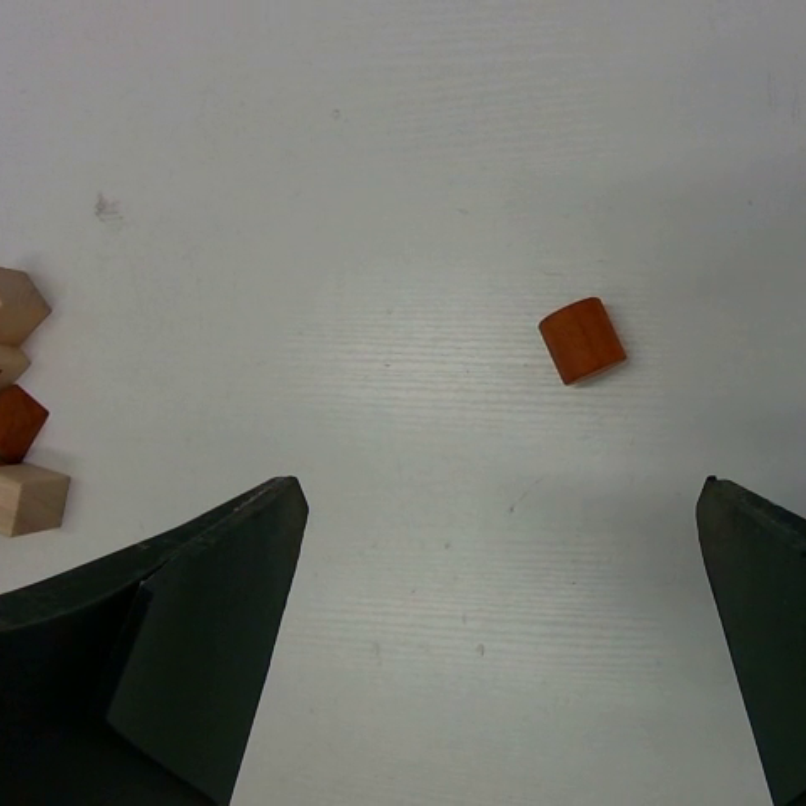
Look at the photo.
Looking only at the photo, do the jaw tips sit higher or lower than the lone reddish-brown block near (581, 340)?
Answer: lower
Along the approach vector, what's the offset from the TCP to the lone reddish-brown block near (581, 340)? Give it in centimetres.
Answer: approx. 11.6 centimetres
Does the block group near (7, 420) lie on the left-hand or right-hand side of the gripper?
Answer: left
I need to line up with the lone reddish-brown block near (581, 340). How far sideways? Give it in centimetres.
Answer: 3.4 centimetres right
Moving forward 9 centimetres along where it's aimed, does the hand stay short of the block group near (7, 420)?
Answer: yes
